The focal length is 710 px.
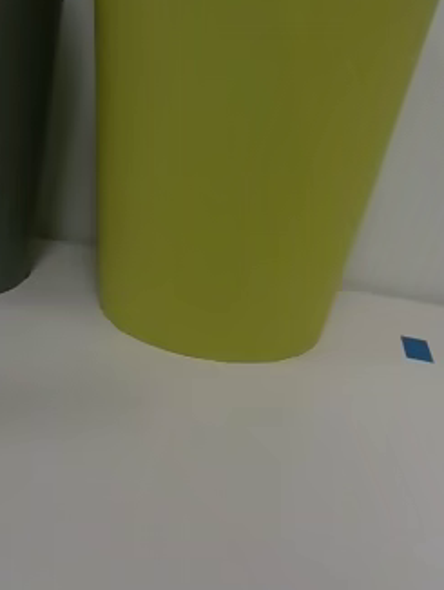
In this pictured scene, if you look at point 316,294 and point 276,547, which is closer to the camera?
point 276,547

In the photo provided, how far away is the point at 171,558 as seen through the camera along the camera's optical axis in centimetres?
26.6

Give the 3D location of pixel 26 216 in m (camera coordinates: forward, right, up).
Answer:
(0.483, -0.130, 0.051)

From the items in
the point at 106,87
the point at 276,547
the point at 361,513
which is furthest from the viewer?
the point at 106,87

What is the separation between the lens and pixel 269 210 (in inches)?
15.57

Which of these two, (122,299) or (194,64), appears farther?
(122,299)

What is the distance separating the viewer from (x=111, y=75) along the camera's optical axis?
1.322ft

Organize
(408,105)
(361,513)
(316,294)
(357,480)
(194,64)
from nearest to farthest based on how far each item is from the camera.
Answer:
1. (361,513)
2. (357,480)
3. (194,64)
4. (316,294)
5. (408,105)

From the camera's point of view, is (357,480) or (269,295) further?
(269,295)

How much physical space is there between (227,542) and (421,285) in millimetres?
361

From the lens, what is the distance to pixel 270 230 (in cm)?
40.2

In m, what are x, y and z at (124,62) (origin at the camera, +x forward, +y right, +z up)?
(0.389, -0.051, 0.119)

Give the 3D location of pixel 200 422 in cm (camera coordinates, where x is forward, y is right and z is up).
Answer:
(36.5, -1.1, -6.7)

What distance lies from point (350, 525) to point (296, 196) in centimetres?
17.9

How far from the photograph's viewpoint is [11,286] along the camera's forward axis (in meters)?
0.485

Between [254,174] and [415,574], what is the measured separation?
0.214 m

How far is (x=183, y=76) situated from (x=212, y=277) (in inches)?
4.18

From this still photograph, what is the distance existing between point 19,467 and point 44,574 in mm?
67

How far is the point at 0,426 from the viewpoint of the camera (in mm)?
332

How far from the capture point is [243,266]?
0.408 m

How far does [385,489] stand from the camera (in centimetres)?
33.6

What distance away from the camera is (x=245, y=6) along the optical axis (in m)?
0.349

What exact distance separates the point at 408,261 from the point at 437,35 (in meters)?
0.161
